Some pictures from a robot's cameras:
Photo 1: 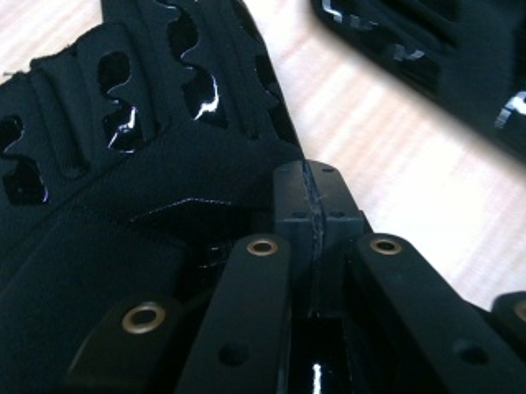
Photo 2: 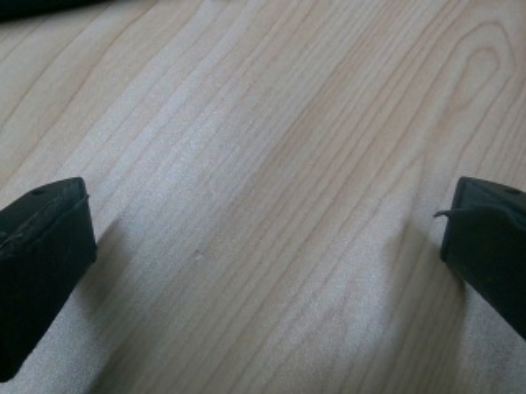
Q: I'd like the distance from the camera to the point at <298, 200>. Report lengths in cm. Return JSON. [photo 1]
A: {"result_cm": 9.0}
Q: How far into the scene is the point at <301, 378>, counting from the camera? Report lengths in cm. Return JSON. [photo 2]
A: {"result_cm": 8.4}
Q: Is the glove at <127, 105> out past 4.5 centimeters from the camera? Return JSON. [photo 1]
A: {"result": true}
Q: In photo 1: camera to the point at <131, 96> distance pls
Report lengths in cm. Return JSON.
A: {"result_cm": 11.1}
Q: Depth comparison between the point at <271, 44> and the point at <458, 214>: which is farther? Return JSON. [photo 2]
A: {"result": "point at <271, 44>"}
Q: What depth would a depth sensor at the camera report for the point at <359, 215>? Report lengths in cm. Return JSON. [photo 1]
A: {"result_cm": 8.4}
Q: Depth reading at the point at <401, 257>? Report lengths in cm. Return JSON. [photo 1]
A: {"result_cm": 7.2}
